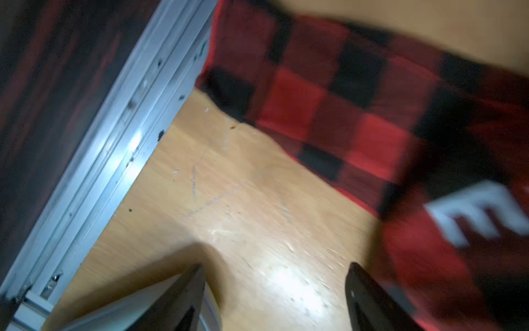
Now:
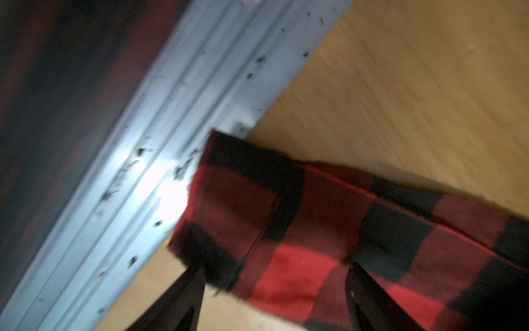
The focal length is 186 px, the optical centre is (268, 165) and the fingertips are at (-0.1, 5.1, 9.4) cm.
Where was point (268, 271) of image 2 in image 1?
[270, 95]
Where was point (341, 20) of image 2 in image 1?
out of view
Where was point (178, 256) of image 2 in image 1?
[204, 90]
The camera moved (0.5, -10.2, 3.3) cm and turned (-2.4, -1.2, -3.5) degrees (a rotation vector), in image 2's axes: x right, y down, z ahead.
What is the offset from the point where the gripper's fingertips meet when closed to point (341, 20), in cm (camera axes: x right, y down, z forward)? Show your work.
Same point in image 1: out of view, so can't triangulate
Depth ~ 8.4 cm
Right of the camera ~ 3.3 cm
Down from the camera ~ -6.2 cm
Offset = (right, down, depth) - fingertips = (3.3, -6.2, 8.4) - (-0.1, 5.1, 9.4) = (3.4, -11.3, -1.0) cm
Between the fingers? no
